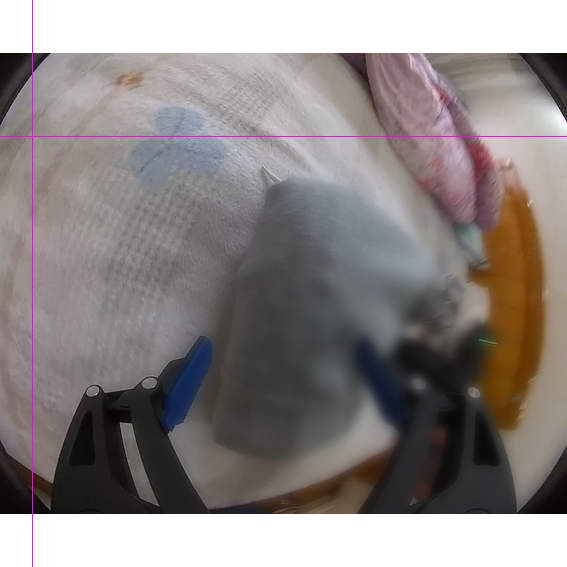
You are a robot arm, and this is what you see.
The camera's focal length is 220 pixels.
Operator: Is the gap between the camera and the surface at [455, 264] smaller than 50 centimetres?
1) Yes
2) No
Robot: 2) No
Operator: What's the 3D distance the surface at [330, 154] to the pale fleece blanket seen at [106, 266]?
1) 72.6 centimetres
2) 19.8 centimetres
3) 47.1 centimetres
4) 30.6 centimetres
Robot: 4) 30.6 centimetres
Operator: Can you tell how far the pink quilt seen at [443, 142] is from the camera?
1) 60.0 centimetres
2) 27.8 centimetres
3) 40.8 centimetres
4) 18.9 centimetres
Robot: 3) 40.8 centimetres
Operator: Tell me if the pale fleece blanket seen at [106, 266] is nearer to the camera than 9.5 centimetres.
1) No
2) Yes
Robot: 1) No
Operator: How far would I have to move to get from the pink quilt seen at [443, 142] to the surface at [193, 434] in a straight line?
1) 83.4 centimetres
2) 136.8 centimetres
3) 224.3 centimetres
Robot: 1) 83.4 centimetres
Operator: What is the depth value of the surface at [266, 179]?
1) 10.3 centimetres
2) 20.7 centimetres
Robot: 2) 20.7 centimetres
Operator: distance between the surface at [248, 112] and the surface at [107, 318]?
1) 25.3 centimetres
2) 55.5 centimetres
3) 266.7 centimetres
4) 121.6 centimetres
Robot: 1) 25.3 centimetres
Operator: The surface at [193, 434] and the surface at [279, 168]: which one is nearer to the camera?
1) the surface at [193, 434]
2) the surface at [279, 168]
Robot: 1) the surface at [193, 434]
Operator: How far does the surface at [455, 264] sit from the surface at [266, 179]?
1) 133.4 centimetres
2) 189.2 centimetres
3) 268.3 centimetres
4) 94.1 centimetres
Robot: 4) 94.1 centimetres
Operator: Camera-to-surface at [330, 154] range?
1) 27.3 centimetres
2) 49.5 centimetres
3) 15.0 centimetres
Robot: 1) 27.3 centimetres
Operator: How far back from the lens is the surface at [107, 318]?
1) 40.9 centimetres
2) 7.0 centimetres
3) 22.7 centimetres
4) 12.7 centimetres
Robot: 4) 12.7 centimetres
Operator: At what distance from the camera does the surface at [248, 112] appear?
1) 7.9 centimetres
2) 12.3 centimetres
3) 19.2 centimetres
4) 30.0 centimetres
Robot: 3) 19.2 centimetres
